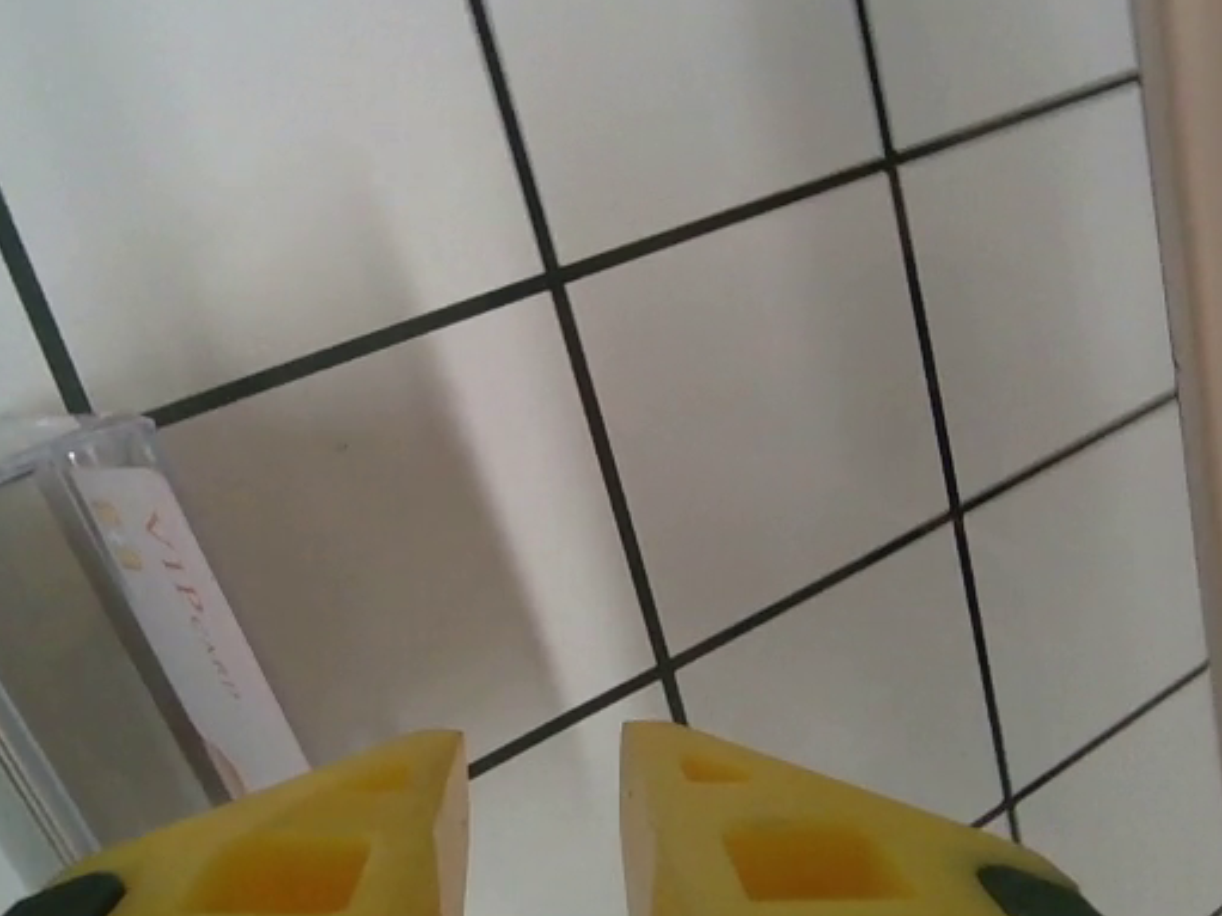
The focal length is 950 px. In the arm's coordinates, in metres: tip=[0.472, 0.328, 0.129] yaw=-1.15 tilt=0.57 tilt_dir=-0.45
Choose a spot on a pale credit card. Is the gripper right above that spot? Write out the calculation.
Pale credit card: pixel (194, 644)
Going straight down, the gripper lands at: (299, 549)
Error right in the image ≈ -0.026 m
Error up in the image ≈ 0.000 m
Image right, in the arm's axes = (cos(yaw), sin(yaw)) = (cos(-1.15), sin(-1.15)) = (0.408, -0.913)
Image up, in the arm's axes = (-sin(yaw), cos(yaw)) = (0.913, 0.408)
Move = error right · image right + error up · image up = -0.026 · (0.408, -0.913) + 0.000 · (0.913, 0.408) = (-0.011, 0.024) m
New position = tip + move = (0.472, 0.328) + (-0.011, 0.024) = (0.461, 0.352) m
Length of the move = √((-0.011)² + 0.024²) = 0.026 m
Lined up (within 0.02 m)? 0.026 ≥ 0.02, so no
